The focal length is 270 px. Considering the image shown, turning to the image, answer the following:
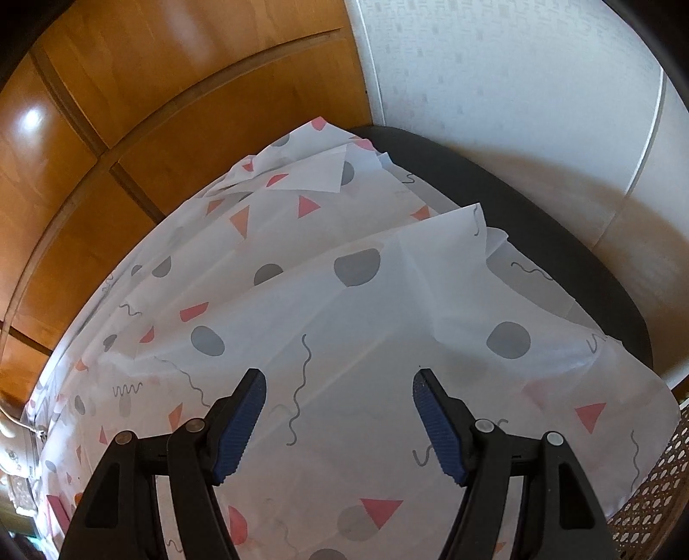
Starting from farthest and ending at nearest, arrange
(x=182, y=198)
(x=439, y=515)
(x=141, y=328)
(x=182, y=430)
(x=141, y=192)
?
(x=182, y=198) → (x=141, y=192) → (x=141, y=328) → (x=439, y=515) → (x=182, y=430)

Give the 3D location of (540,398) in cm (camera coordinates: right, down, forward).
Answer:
(14.5, 7.0, 13.9)

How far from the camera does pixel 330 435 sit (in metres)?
0.17

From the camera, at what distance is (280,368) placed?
0.639ft

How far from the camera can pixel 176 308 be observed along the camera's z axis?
249 millimetres

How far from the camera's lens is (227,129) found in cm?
28.2

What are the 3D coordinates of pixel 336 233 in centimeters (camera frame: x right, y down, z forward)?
(-0.1, -6.4, 24.8)

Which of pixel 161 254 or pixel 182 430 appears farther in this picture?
pixel 161 254

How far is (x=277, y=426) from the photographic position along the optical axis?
0.583 feet

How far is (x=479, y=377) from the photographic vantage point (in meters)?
0.16

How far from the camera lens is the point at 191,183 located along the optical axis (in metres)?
0.31

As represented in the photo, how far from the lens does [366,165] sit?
271mm

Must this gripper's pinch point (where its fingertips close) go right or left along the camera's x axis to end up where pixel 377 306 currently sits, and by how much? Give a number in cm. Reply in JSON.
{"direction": "right", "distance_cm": 2.5}

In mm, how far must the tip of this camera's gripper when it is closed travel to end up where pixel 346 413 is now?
60

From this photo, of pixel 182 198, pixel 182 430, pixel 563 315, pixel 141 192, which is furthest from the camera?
pixel 182 198

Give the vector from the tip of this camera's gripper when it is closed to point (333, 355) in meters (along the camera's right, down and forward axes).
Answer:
(-0.004, 0.003, 0.060)

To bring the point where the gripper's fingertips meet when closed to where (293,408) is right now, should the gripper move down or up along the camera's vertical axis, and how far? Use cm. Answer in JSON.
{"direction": "down", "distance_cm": 4.2}

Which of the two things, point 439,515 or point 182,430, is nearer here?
point 182,430

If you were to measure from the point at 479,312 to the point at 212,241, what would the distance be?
254mm

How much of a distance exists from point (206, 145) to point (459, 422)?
39.2cm

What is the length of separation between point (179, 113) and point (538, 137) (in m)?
0.42

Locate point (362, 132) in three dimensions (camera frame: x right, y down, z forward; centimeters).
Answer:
(3.9, -26.3, 35.6)

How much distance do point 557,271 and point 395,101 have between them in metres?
0.34

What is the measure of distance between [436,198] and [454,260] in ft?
0.40

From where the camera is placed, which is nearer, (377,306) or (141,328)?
(377,306)

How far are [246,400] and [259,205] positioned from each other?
0.732 feet

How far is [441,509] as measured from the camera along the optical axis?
12.6 centimetres
